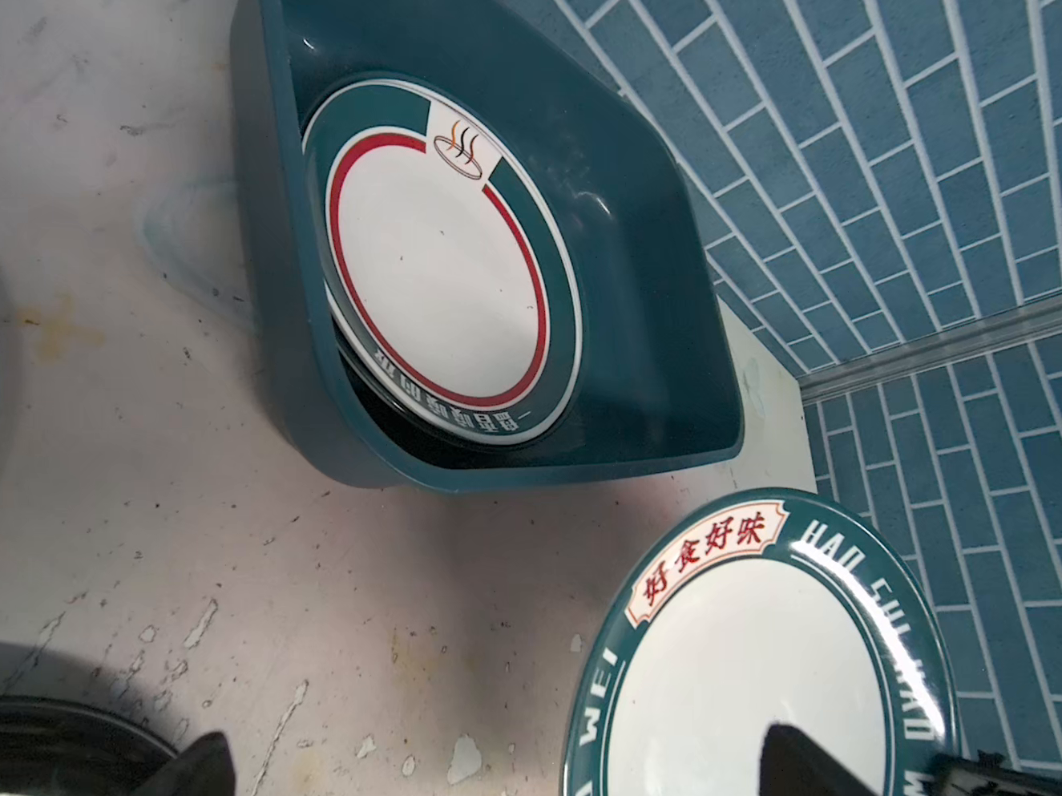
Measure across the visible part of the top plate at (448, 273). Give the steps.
True span ~ 18.9 cm
Edge pixels: (417, 84), (478, 442)
Span in pixels = sqrt((478 - 417)**2 + (442 - 84)**2) = 363 px
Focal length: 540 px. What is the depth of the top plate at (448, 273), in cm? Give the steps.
Depth = focal length * true span / span in pixels = 540 * 18.9 / 363 = 28.1 cm
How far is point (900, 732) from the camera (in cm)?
21.7
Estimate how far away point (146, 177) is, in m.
0.214
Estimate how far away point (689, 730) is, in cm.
19.0
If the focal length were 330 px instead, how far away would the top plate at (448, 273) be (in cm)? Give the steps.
Depth = focal length * true span / span in pixels = 330 * 18.9 / 363 = 17.2 cm
